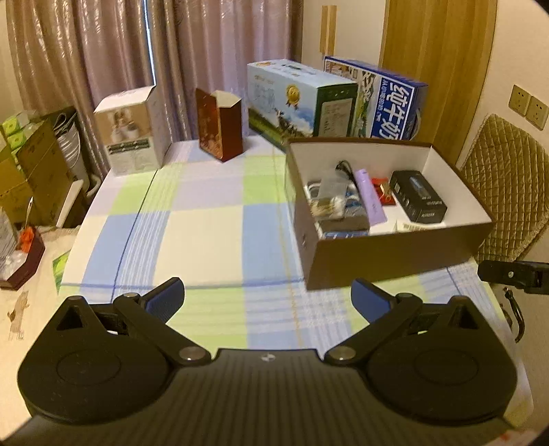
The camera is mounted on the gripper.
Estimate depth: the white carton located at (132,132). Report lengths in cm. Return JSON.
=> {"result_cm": 49.8}
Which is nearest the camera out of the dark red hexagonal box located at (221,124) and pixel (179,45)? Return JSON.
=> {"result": "dark red hexagonal box located at (221,124)"}
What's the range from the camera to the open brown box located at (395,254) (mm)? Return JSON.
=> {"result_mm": 323}
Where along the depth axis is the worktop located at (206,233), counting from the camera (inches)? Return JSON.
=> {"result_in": 17.7}
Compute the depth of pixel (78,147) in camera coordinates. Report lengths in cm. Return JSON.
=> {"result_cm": 116.2}
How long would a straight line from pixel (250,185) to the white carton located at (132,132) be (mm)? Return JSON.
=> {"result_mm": 300}
